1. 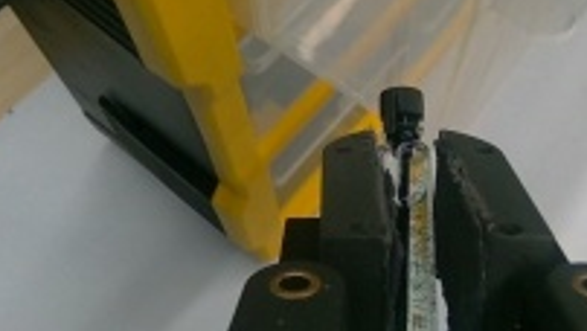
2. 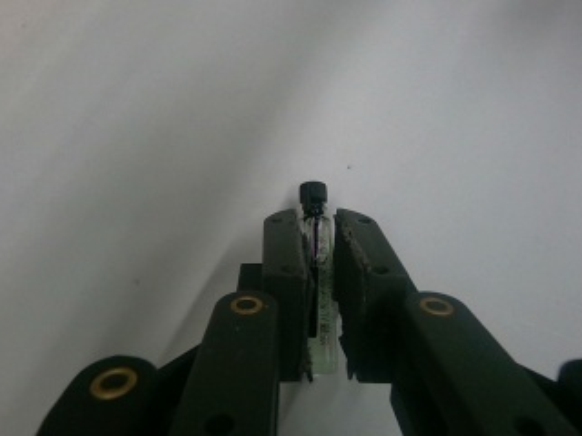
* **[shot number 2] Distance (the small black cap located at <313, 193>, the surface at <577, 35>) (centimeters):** 14.1
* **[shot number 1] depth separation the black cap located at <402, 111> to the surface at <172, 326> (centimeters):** 28.4
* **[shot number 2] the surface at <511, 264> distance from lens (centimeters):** 12.4
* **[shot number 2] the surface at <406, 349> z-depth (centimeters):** 6.9
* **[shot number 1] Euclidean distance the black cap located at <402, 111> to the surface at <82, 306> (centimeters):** 33.9
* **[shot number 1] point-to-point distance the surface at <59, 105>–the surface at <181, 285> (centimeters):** 16.0
